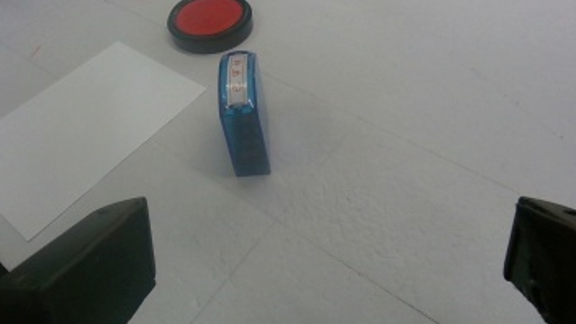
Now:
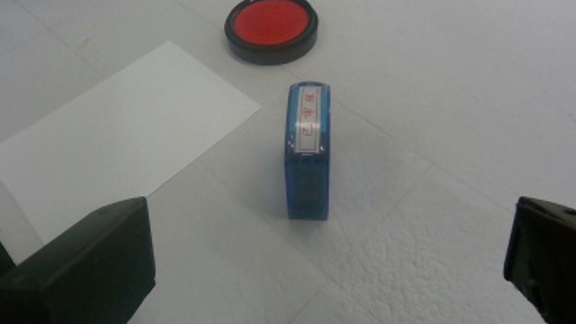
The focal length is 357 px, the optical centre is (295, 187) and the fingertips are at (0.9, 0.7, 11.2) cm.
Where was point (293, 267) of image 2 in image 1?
[243, 215]
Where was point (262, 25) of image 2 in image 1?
[201, 18]
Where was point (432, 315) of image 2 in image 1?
[365, 237]
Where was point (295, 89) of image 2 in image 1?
[225, 58]
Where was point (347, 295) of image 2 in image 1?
[292, 232]
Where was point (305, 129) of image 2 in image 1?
[235, 87]
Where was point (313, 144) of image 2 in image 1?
[242, 98]
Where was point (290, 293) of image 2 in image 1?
[242, 237]
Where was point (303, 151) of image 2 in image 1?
[234, 104]
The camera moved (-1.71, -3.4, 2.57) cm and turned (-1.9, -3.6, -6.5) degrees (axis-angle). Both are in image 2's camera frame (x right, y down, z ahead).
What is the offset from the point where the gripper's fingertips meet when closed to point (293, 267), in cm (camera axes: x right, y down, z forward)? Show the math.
Same point in image 1: (243, 215)
Lens distortion: small
Corrected for the turn = (243, 215) rotated by (1.9, 3.6, 6.5) degrees = (264, 198)
Disparity in y = 198 - 267 = -69 px
Pixels from centre = 198 - 187 = 11 px
Depth = (focal length × move down - pixels from centre × move ahead) / disparity = (357 × (-3.4) - 11 × 2.57) / (-69) = (-1213.8 - 28.27) / (-69) = -1242.07 / (-69) = 18.0 cm
Right of the camera = (x - centre x) × depth / focal length = (293 - 295) × 18.0 / 357 = -0.1 cm
Down from the camera = (y - centre y) × depth / focal length = (267 - 187) × 18.0 / 357 = 4.0 cm
From the fingertips = (right, down, depth) - fingertips = (-0.1, 4.0, 18.0) - (0.9, 0.7, 11.2) = (-1.0, 3.3, 6.8) cm
Between the fingers? no
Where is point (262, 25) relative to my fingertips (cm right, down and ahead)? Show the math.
Same point in image 1: (201, 18)
Lens distortion: small
Corrected for the turn = (201, 18) rotated by (1.9, 3.6, 6.5) degrees = (244, -3)
Disparity in y = -3 - 25 = -28 px
Pixels from centre = -3 - 187 = -190 px
Depth = (focal length × move down - pixels from centre × move ahead) / disparity = (357 × (-3.4) - (-190) × 2.57) / (-28) = (-1213.8 - (-488.3)) / (-28) = -725.5 / (-28) = 25.9 cm
Right of the camera = (x - centre x) × depth / focal length = (262 - 295) × 25.9 / 357 = -2.4 cm
Down from the camera = (y - centre y) × depth / focal length = (25 - 187) × 25.9 / 357 = -11.8 cm
From the fingertips = (right, down, depth) - fingertips = (-2.4, -11.8, 25.9) - (0.9, 0.7, 11.2) = (-3.3, -12.5, 14.7) cm
Between the fingers? no
